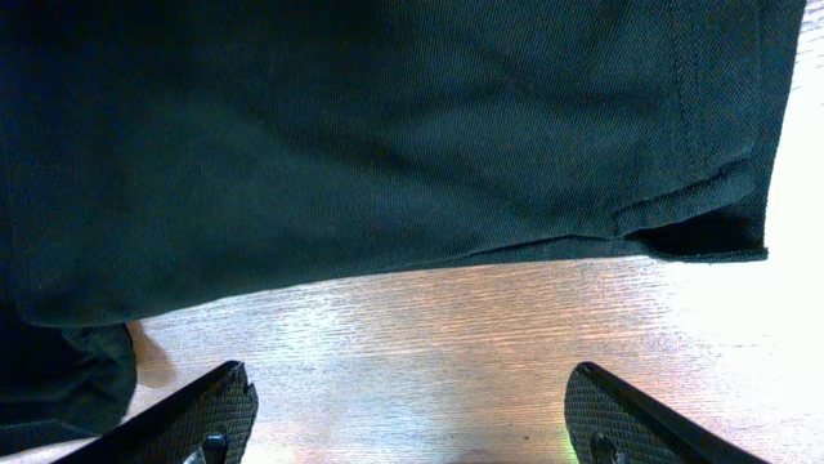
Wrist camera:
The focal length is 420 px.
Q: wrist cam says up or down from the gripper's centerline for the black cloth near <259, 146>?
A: Up
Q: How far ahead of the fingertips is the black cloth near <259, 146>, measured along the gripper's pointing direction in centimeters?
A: 9.7 cm
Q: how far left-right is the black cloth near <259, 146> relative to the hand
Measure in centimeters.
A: 6.1 cm left
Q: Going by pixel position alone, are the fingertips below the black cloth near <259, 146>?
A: Yes
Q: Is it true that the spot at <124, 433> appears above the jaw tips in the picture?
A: No
